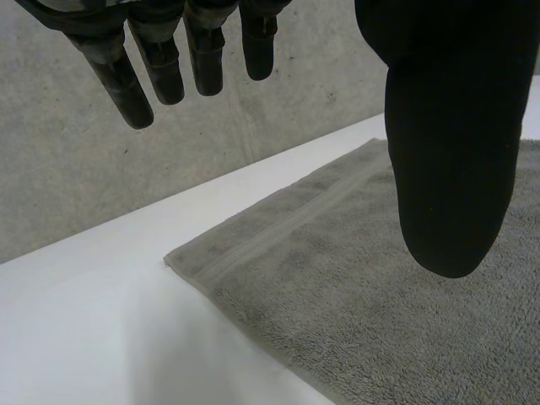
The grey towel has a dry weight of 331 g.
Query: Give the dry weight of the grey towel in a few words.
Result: 331 g
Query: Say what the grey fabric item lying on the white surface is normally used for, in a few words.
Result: Drying things
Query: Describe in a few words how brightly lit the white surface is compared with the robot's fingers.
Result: Bright surface, very dark fingers
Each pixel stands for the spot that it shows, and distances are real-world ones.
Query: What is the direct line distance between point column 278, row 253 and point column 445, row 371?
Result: My estimate is 17.8 cm.
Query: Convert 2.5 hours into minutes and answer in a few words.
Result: 150 minutes
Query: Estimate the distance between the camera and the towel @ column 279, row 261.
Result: It's 31.6 cm away.
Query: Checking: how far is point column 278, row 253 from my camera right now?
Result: The camera is 32.9 cm from point column 278, row 253.
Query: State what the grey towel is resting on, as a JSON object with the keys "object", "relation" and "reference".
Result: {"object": "grey towel", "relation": "on", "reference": "white surface"}
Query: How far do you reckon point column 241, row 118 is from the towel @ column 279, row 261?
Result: It's about 38.2 cm.
